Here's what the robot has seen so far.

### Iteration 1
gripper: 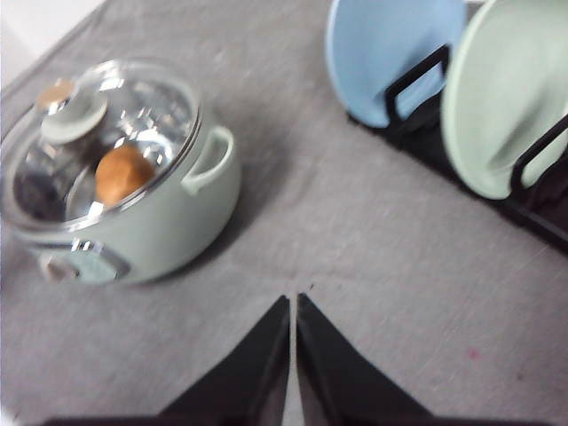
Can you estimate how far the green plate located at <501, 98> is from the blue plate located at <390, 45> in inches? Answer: 5.9
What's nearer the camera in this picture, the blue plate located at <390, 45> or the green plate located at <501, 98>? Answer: green plate
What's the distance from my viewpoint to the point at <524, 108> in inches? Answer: 16.2
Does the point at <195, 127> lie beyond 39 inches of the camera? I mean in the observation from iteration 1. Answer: no
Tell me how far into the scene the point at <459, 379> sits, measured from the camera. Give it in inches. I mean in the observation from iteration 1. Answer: 13.6

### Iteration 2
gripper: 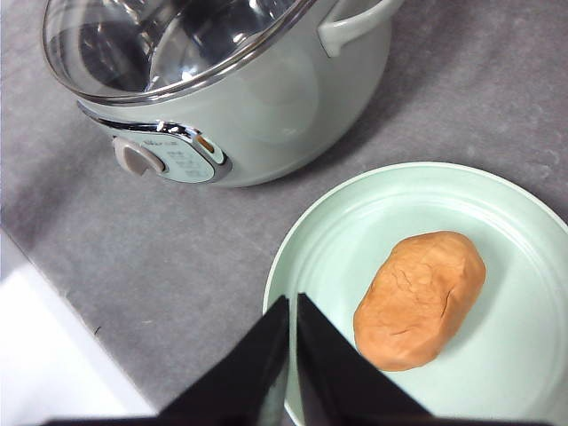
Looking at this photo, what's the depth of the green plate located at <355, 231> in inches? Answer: 11.8
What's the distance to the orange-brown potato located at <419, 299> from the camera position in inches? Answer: 8.5
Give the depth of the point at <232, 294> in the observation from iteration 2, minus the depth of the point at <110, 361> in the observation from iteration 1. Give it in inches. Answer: -4.1
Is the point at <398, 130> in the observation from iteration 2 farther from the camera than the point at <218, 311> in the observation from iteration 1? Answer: no
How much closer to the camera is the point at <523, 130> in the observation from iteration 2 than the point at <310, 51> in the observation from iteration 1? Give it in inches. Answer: 14.3
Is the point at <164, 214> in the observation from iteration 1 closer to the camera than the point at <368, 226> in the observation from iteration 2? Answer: no
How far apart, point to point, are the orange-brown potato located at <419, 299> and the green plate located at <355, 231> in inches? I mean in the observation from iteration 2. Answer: 3.6
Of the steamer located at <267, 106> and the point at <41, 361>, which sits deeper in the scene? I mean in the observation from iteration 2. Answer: point at <41, 361>
